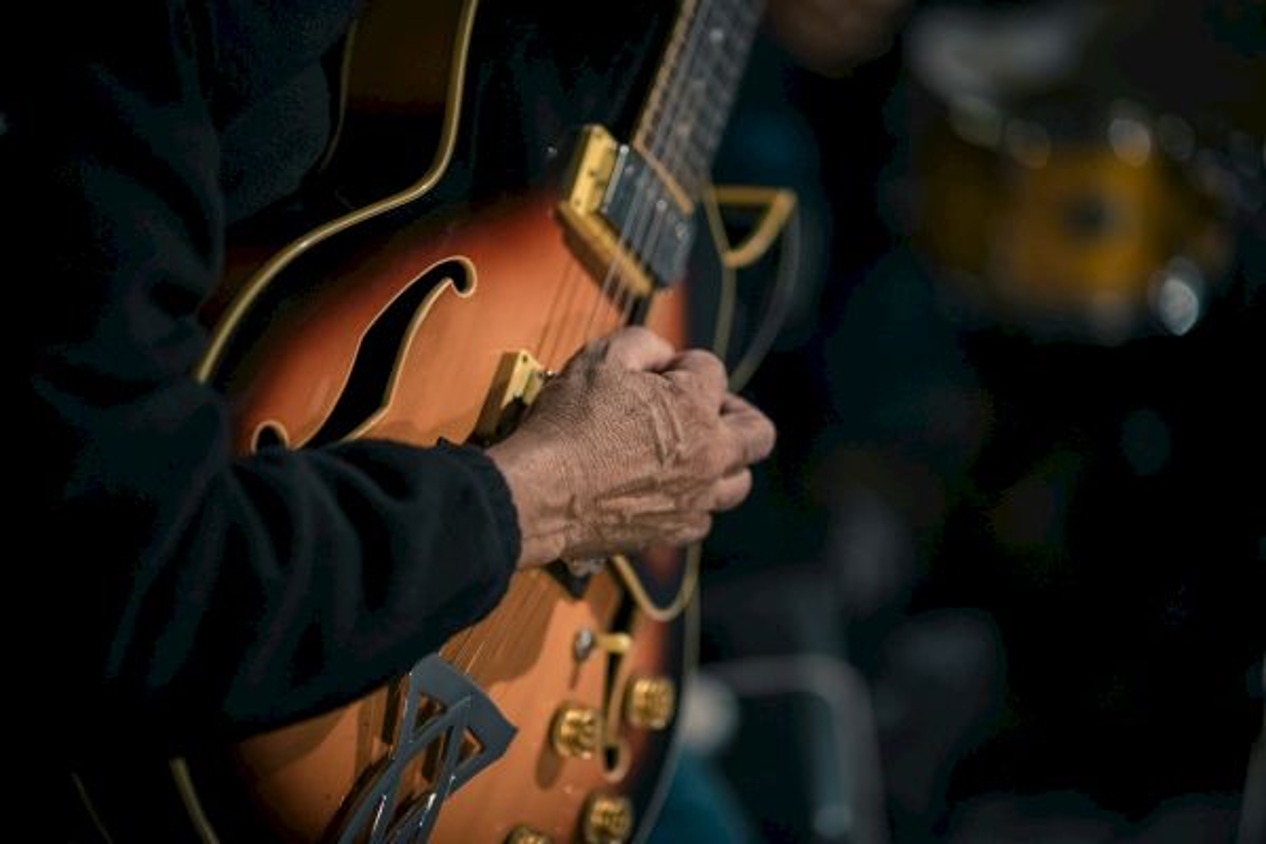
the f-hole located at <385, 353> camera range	0.825 metres
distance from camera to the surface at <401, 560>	0.732 metres
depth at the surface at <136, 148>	0.690 metres
